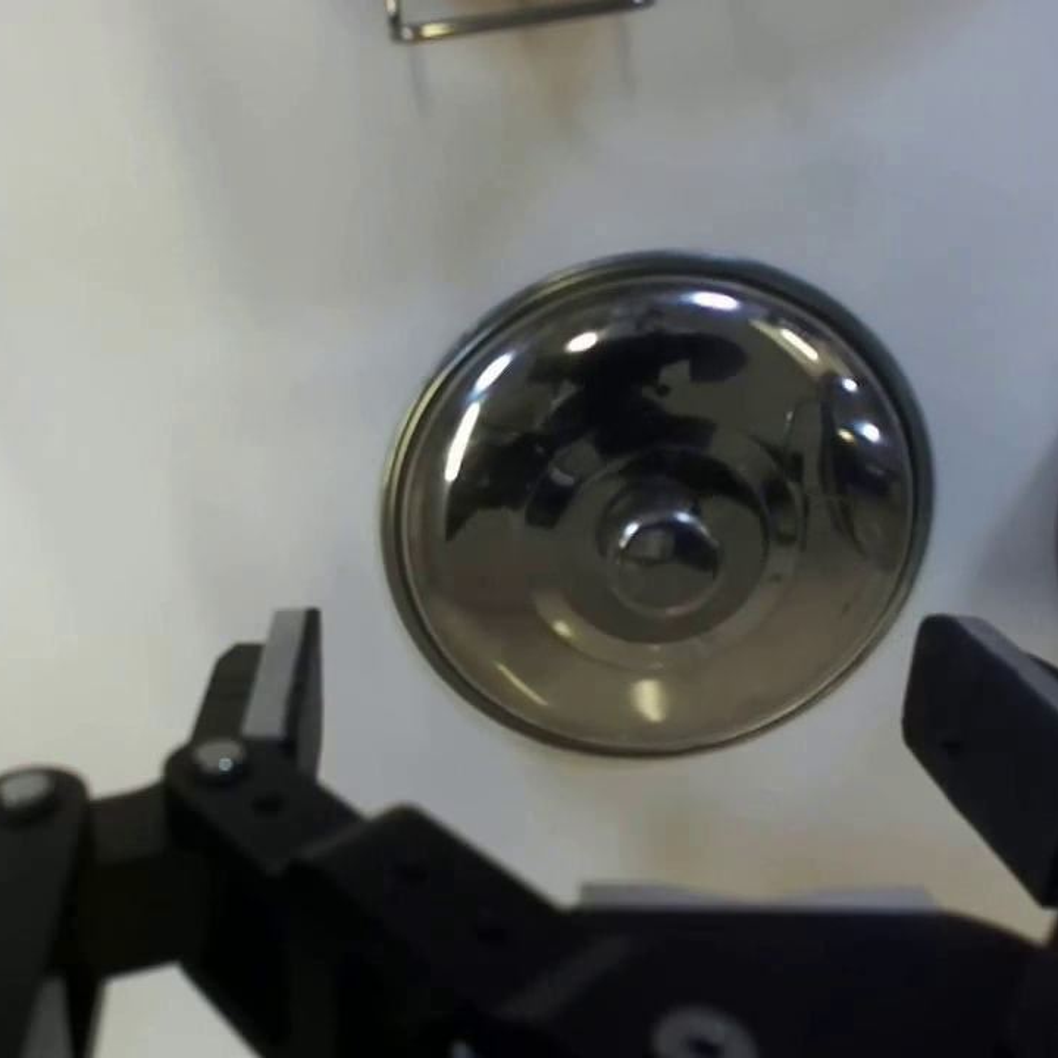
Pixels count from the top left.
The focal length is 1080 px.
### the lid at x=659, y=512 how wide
3.7 in

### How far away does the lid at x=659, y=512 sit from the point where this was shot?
7.2 in

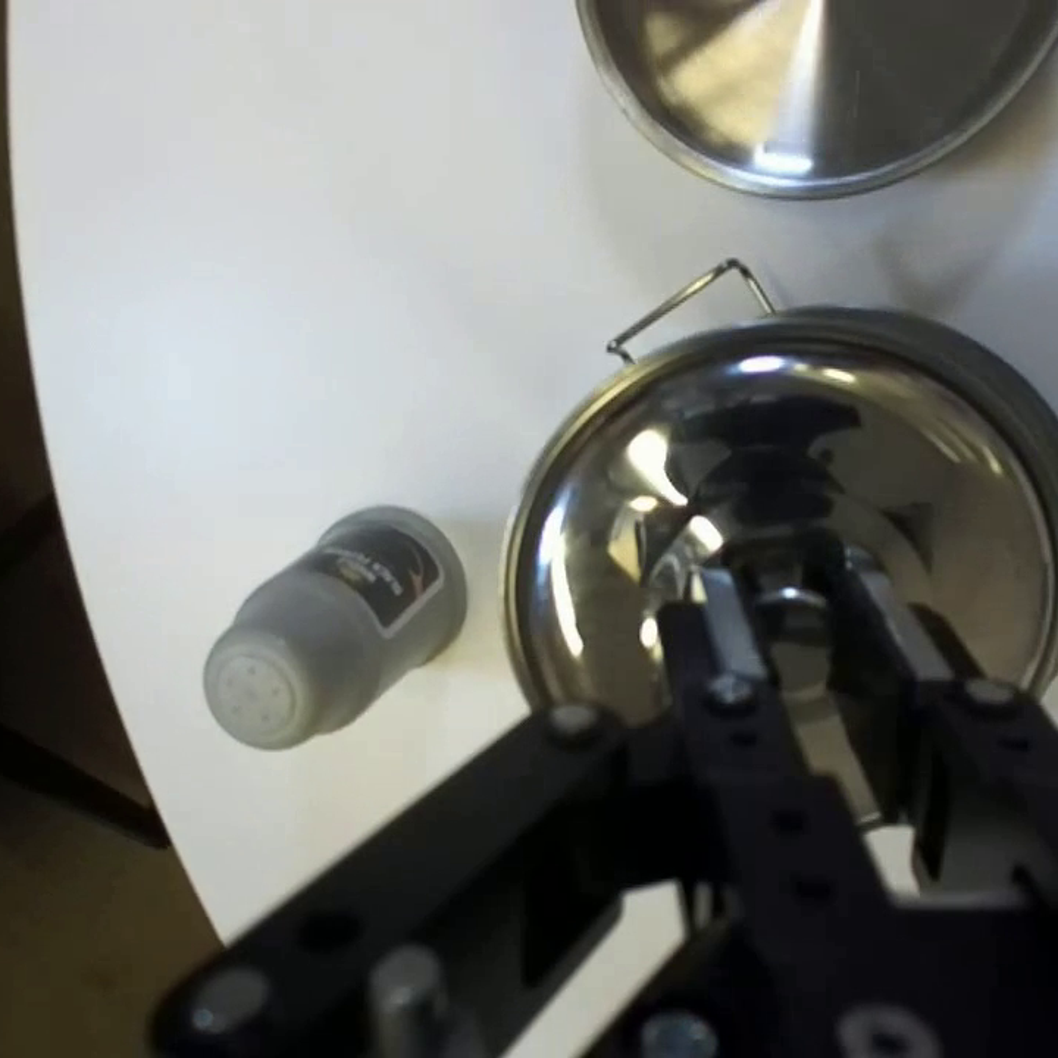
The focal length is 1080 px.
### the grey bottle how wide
1.4 in

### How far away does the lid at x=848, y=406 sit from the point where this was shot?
6.6 in

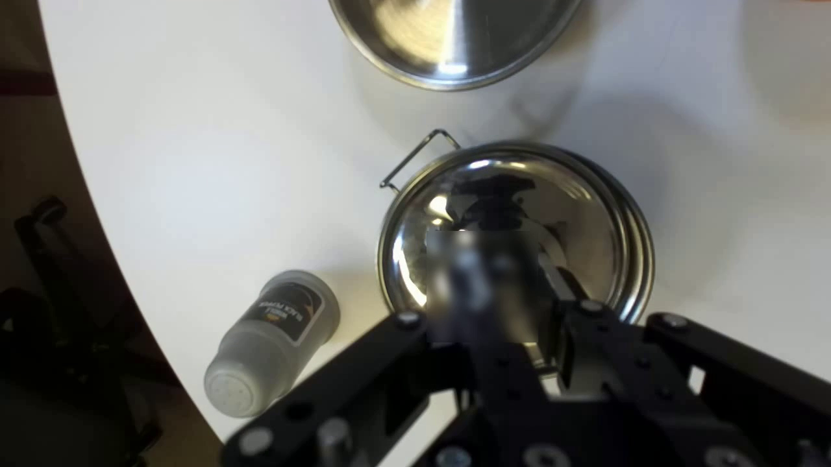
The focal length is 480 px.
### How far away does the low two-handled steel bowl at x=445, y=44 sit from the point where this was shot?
7.5 in

